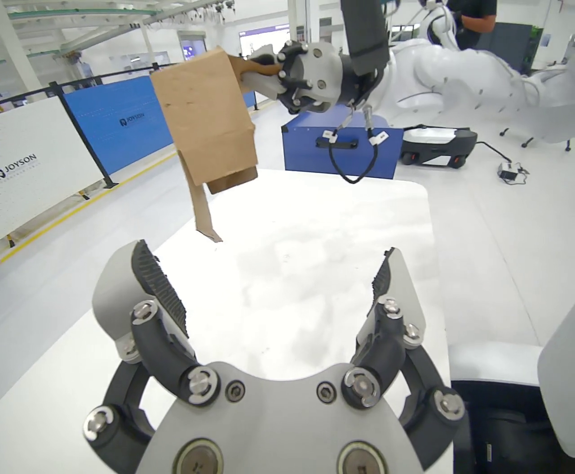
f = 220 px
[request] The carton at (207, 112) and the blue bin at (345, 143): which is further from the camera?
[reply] The blue bin
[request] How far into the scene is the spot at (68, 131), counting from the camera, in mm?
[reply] ~2167 mm
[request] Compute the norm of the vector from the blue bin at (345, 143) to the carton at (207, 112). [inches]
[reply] ~23.4 in
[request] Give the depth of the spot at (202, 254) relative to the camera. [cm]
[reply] ~48.5 cm
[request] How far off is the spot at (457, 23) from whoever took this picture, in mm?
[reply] ~1465 mm
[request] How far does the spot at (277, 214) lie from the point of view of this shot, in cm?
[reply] ~57.1 cm
